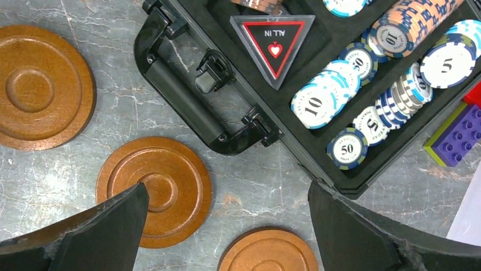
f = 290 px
Please find the distance between the orange-brown coaster at <26, 89> and the gripper's fingertips. I need it in meters. Answer in a sentence. -> The fingertips are 0.226 m from the orange-brown coaster at <26, 89>.
